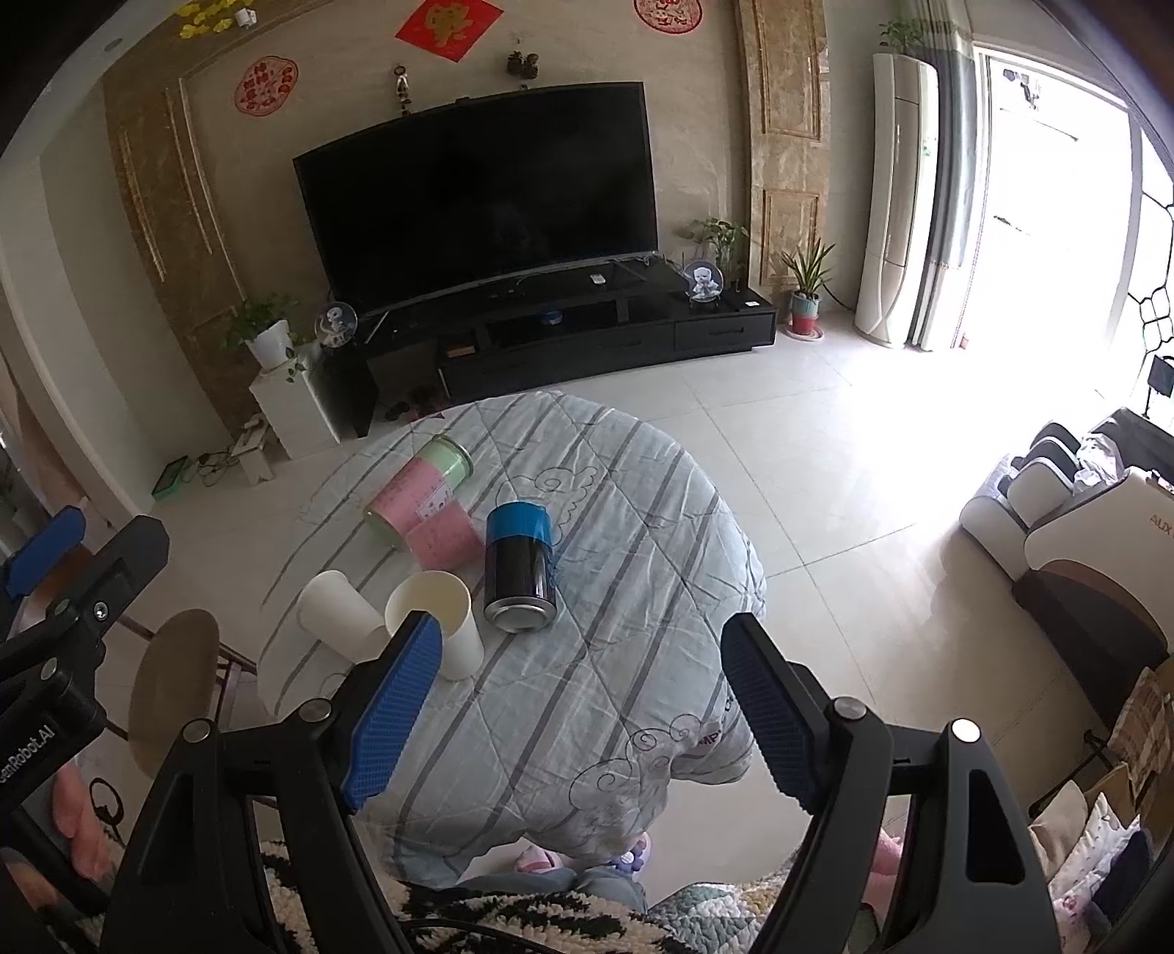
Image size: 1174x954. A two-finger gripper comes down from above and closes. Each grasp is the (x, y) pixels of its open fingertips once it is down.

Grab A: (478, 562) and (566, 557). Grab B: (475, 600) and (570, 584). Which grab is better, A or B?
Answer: A

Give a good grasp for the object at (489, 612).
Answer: [[479, 573], [564, 562]]

